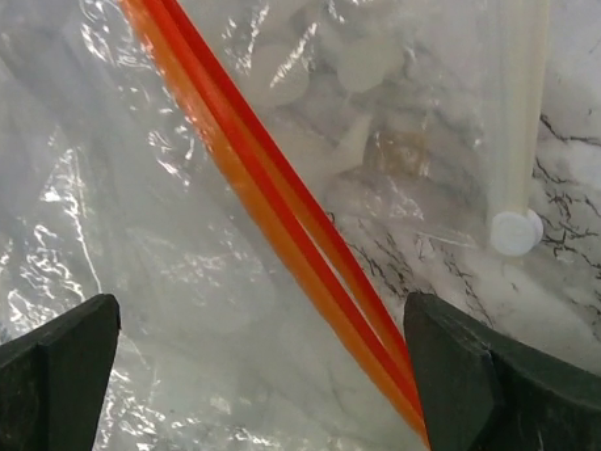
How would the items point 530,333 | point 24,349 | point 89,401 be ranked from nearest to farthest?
point 24,349 < point 89,401 < point 530,333

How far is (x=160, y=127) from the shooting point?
28.7 cm

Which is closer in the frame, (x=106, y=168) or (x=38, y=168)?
(x=106, y=168)

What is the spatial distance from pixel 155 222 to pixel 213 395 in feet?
0.346

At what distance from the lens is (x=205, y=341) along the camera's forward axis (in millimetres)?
291

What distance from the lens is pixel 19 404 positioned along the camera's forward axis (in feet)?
0.290

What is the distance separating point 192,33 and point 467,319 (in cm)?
10.8

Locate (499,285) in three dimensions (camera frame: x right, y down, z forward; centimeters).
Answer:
(8.4, 2.5, 22.1)

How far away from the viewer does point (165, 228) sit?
11.61 inches

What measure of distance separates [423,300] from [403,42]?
136 millimetres

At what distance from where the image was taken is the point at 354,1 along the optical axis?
233 millimetres

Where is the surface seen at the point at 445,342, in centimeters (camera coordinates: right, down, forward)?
(3.2, 2.6, 11.3)

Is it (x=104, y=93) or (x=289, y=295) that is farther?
(x=104, y=93)

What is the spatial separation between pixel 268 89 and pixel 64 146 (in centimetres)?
14.8

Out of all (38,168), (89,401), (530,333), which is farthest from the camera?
(38,168)

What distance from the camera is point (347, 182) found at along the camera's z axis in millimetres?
245

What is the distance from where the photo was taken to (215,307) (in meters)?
0.285

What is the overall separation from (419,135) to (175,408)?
212mm

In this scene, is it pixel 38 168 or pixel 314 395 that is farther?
pixel 38 168

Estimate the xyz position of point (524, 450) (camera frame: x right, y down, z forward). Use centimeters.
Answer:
(3.4, 3.5, 7.9)

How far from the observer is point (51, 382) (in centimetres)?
10.1

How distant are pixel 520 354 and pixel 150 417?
0.276 meters

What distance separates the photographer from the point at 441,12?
0.716 ft
